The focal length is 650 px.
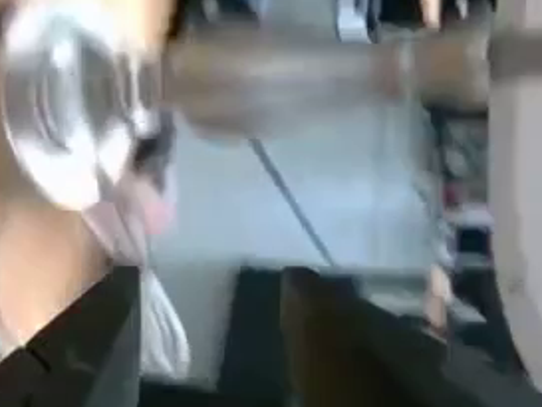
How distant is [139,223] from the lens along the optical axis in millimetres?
408

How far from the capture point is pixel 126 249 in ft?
1.354

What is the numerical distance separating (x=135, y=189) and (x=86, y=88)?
9.2 cm

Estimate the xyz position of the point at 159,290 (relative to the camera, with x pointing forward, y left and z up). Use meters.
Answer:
(0.426, 0.076, -0.059)

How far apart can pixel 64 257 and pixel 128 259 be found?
0.139 feet

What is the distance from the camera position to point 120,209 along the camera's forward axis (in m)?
0.399

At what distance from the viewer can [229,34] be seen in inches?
11.82

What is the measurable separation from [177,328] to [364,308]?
36.4 centimetres

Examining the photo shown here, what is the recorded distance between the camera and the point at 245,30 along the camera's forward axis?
0.987 feet

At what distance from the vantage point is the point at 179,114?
31.8 centimetres

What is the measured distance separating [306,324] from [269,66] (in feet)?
0.707

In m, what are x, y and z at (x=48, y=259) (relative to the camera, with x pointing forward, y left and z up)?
(0.382, 0.139, -0.035)

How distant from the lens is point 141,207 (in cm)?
40.8

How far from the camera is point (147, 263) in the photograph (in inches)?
16.49

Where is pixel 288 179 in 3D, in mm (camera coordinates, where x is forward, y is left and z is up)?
(3316, -72, 122)

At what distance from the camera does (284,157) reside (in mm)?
3263

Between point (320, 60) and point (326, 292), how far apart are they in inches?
8.32
